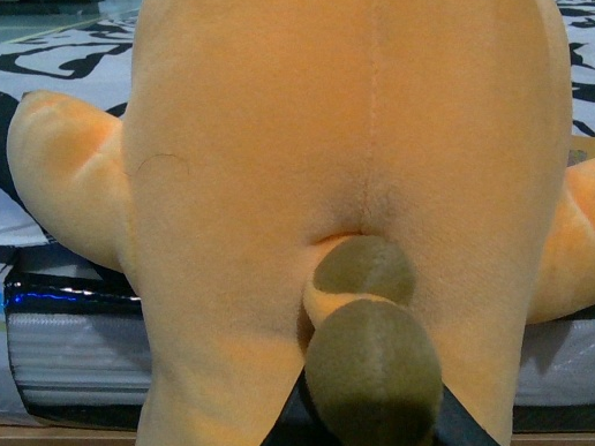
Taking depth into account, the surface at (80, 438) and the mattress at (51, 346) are 5cm apart.
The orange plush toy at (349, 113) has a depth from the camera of 8cm.
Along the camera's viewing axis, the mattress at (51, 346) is 20cm out.
